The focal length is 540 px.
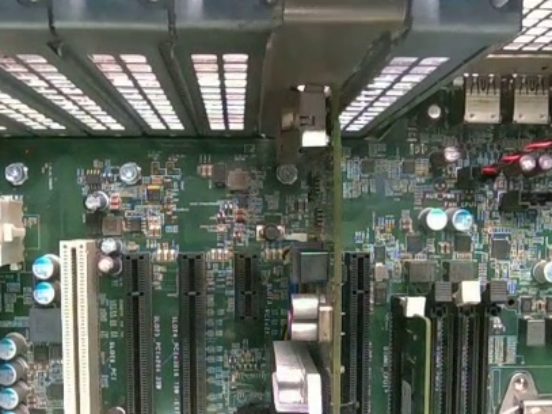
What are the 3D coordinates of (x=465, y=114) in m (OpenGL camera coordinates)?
(0.067, 0.032, -0.193)

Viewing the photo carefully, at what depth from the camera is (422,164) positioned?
0.207 meters

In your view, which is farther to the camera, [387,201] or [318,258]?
[387,201]

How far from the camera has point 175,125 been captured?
0.597 ft

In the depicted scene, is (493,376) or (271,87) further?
(493,376)

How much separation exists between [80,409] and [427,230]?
5.70 inches

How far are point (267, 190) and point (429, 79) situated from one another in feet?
0.284

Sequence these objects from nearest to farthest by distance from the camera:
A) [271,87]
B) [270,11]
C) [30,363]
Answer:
[270,11] < [271,87] < [30,363]

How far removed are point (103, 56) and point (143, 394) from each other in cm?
13.2

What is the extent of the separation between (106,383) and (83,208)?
0.217 ft

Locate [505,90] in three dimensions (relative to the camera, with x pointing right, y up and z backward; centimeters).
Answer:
(8.2, 4.1, -19.6)

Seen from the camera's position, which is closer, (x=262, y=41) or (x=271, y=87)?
(x=262, y=41)

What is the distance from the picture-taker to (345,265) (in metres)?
0.200

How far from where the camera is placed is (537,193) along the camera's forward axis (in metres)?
0.197

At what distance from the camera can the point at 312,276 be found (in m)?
0.136

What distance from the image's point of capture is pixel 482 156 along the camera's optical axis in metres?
0.208

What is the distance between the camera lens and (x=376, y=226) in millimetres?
204

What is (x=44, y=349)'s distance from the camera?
19.3cm

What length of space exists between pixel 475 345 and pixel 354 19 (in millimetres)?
148

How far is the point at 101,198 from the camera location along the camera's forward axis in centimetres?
19.3

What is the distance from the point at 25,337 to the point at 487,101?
0.188m

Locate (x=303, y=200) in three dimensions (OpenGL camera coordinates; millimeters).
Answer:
(10, 2, -203)

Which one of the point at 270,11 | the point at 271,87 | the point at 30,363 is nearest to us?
the point at 270,11
